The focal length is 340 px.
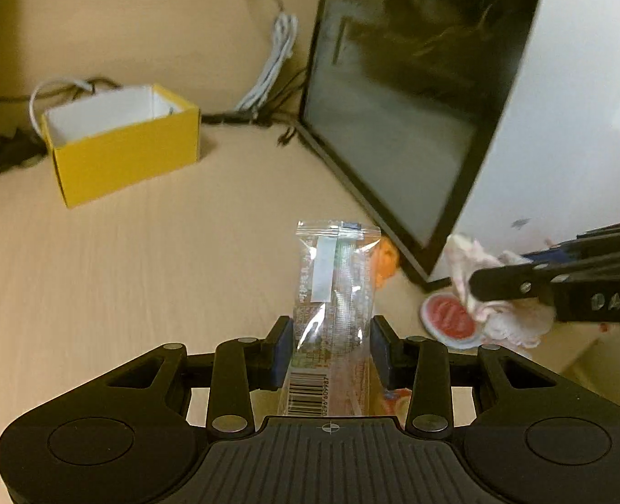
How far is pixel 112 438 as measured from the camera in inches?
2.00

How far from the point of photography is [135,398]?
65 mm

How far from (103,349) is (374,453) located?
0.24m

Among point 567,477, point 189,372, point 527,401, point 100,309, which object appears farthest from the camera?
point 100,309

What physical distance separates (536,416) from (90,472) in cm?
8.8

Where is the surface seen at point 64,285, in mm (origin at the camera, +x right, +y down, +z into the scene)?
(-225, 31, 248)

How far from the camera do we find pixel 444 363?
8.4cm

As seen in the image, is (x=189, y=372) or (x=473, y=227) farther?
(x=473, y=227)

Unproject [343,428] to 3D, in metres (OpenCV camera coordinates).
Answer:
(0.006, 0.035, 0.061)

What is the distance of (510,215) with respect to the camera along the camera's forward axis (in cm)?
26.3

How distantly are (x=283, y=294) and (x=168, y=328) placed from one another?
0.322 ft

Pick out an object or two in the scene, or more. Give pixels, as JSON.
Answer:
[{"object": "desk", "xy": [101, 283]}, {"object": "clear snack packet", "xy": [333, 297]}]

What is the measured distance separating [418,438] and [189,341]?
0.21m

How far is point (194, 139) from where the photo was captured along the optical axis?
388 mm

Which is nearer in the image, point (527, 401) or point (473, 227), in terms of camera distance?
point (527, 401)

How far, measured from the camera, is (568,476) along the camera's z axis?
0.04 m

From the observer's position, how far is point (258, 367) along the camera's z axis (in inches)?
3.79

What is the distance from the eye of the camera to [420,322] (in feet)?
0.89
